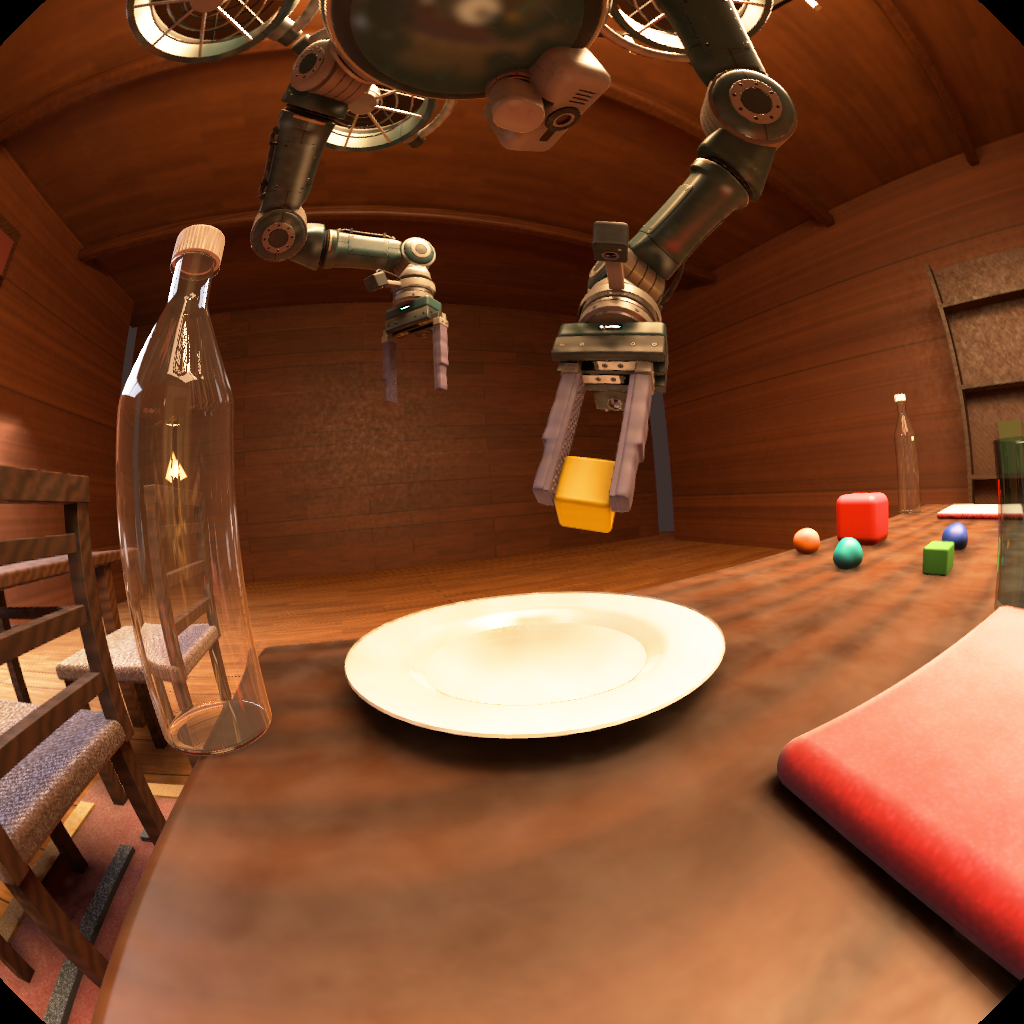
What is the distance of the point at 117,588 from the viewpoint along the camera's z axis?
11.157ft

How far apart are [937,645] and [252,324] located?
685.2 cm

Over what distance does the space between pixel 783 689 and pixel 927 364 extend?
4.789m

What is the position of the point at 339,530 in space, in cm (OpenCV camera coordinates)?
(-238.7, 25.6, 543.9)

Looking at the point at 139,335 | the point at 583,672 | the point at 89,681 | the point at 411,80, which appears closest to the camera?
the point at 583,672

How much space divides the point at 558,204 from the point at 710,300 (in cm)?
283.1

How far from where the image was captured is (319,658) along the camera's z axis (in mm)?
258

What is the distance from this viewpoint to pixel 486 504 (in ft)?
20.343

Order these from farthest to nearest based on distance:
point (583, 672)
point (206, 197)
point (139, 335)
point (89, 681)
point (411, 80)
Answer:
1. point (139, 335)
2. point (206, 197)
3. point (89, 681)
4. point (411, 80)
5. point (583, 672)

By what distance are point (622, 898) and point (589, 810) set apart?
3.9 centimetres

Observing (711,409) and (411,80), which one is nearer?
(411,80)

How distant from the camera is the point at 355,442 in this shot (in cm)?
550.7

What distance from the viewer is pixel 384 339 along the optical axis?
0.589 metres

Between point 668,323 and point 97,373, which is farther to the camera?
point 668,323

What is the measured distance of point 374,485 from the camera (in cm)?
561.2

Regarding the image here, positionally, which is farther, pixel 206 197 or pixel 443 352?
pixel 206 197

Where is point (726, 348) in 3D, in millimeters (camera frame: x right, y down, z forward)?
(3006, -2291, 5012)

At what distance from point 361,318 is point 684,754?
6.536 m

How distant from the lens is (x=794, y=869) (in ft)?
0.203

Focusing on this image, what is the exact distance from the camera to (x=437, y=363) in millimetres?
552

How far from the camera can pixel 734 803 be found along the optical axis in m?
0.097

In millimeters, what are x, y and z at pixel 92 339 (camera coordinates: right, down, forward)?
(-4790, -1970, 2724)

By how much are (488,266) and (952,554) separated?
577.9cm
